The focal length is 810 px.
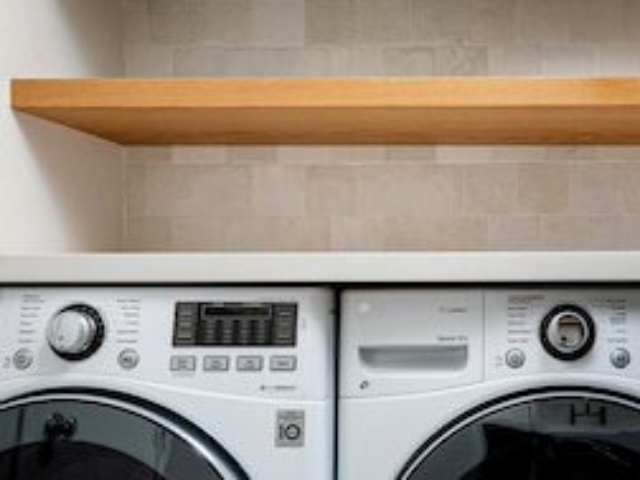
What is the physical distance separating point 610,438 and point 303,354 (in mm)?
457

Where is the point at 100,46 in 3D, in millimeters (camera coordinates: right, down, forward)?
(-469, -428, 2016)

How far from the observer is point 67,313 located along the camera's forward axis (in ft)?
4.13

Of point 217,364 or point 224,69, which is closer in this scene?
point 217,364

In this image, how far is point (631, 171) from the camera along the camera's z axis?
6.00 feet

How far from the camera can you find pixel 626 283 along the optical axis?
1119 mm

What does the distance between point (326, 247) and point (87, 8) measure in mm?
728

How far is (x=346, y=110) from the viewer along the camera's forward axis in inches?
66.1

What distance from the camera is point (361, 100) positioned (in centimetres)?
164

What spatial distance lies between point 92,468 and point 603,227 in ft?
3.95

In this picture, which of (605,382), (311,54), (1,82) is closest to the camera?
(605,382)

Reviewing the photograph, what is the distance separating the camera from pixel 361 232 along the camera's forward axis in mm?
1965

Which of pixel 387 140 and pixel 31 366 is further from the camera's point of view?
pixel 387 140

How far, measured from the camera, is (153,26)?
2.12 meters

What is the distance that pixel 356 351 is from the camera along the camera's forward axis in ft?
3.94

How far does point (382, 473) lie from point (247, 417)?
0.68 ft

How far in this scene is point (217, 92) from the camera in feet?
5.60

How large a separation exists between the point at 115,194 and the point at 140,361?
0.92 meters

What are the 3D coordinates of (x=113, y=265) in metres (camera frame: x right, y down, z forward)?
(-0.28, 0.04, 1.25)

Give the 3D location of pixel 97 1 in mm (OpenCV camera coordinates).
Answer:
(-473, -530, 2019)

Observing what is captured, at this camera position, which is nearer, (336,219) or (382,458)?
(382,458)

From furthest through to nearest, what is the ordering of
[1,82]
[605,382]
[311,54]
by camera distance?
[311,54] > [1,82] > [605,382]

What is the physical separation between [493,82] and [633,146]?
0.49 m
